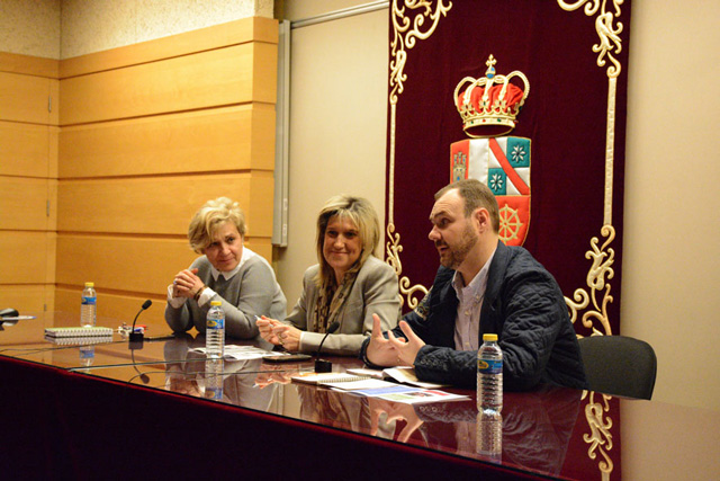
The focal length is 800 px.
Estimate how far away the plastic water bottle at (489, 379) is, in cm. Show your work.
Edge pixels: (490, 333), (489, 414)
Physical size ≈ 20.2 cm
Size in pixels = √((490 − 489)² + (414 − 333)²) = 81 px
Depth = focal length × physical size / size in pixels = 800 × 20.2 / 81 = 199.5 cm
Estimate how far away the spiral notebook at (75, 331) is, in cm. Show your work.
Edge pixels: (44, 333), (113, 331)
Physical size ≈ 29.0 cm
Size in pixels = √((113 − 44)² + (333 − 331)²) = 69 px
Depth = focal length × physical size / size in pixels = 800 × 29.0 / 69 = 336.2 cm
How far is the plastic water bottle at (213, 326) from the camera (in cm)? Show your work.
Edge pixels: (216, 300), (214, 359)
Physical size ≈ 21.3 cm
Size in pixels = √((216 − 214)² + (359 − 300)²) = 59 px
Depth = focal length × physical size / size in pixels = 800 × 21.3 / 59 = 288.8 cm
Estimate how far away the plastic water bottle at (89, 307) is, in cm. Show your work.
Edge pixels: (89, 282), (88, 326)
Physical size ≈ 21.2 cm
Size in pixels = √((89 − 88)² + (326 − 282)²) = 44 px
Depth = focal length × physical size / size in pixels = 800 × 21.2 / 44 = 385.5 cm
